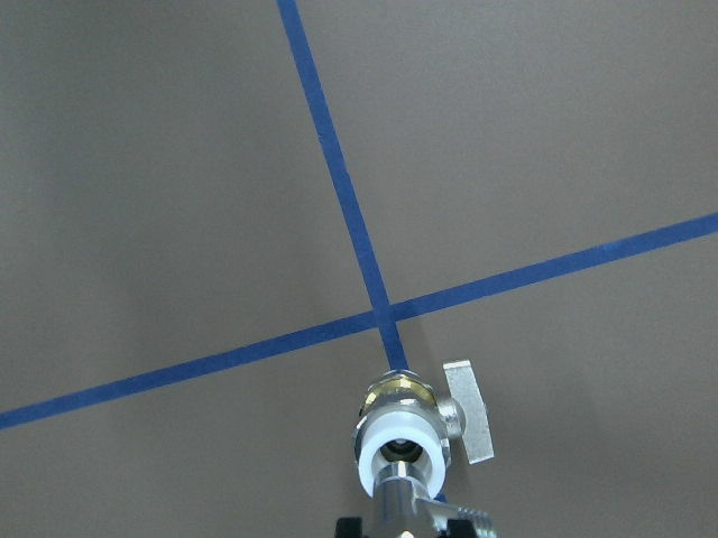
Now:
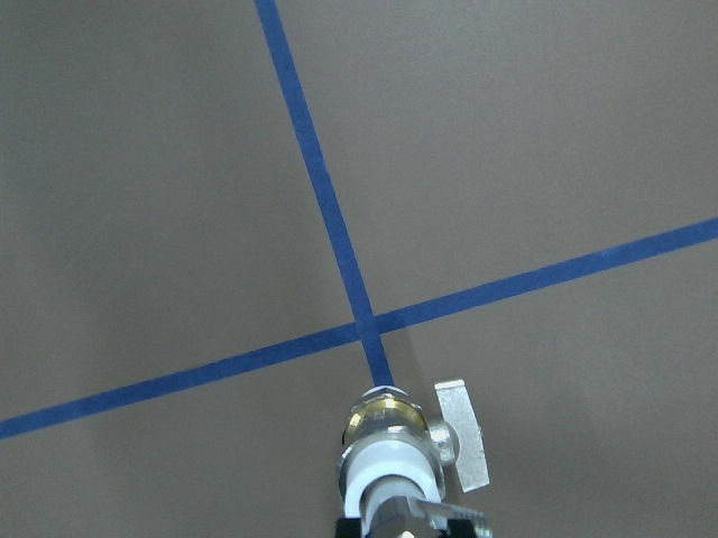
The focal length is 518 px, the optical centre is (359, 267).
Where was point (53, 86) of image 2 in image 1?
[98, 95]
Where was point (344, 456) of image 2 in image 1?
[360, 426]
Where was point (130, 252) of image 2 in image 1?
[167, 246]
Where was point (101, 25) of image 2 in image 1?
[142, 38]
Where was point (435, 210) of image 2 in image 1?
[447, 206]
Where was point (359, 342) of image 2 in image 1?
[376, 329]
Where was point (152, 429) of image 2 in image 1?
[185, 409]
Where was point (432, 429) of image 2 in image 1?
[440, 405]
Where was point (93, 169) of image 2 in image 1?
[134, 170]
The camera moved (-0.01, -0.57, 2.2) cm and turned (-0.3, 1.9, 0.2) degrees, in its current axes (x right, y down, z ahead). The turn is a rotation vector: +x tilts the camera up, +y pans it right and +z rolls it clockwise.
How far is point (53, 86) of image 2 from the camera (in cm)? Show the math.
Same point in image 1: (98, 95)
Lens distortion: small
Corrected for the turn = (98, 95) rotated by (0.3, -1.9, -0.2) degrees = (75, 90)
Parallax in x = 75 - 53 = 22 px
Pixels from centre = 75 - 359 = -284 px
Depth = (focal length * move right - pixels from centre * move ahead) / parallax = (518 * (-0.01) - (-284) * 2.2) / 22 = (-5.18 - (-624.8)) / 22 = 619.62 / 22 = 28.2 cm
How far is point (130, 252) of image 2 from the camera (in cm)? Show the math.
Same point in image 1: (167, 246)
Lens distortion: small
Corrected for the turn = (167, 246) rotated by (0.3, -1.9, -0.2) degrees = (147, 244)
Parallax in x = 147 - 130 = 17 px
Pixels from centre = 147 - 359 = -212 px
Depth = (focal length * move right - pixels from centre * move ahead) / parallax = (518 * (-0.01) - (-212) * 2.2) / 17 = (-5.18 - (-466.4)) / 17 = 461.22 / 17 = 27.1 cm
